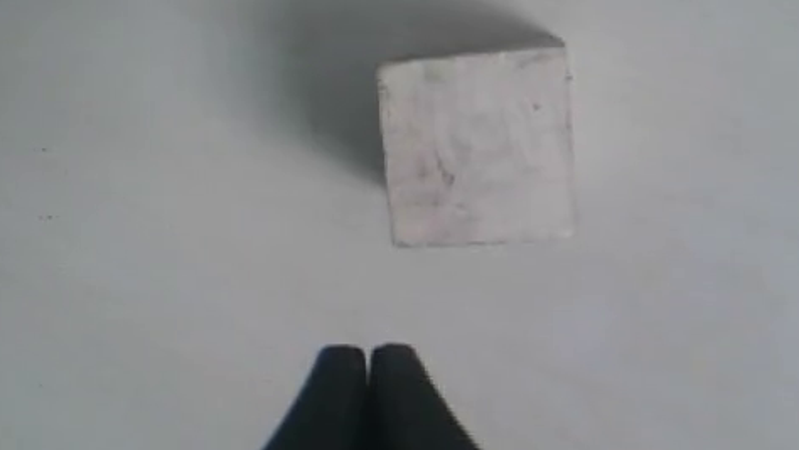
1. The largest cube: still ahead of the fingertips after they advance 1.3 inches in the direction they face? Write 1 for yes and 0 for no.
1
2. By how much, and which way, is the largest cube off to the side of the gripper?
Right: 0.9 inches.
